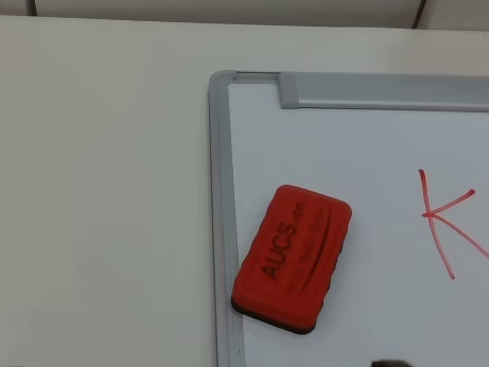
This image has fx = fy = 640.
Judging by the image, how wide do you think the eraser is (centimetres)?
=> 5.6 centimetres.
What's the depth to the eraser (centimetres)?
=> 42.3 centimetres.
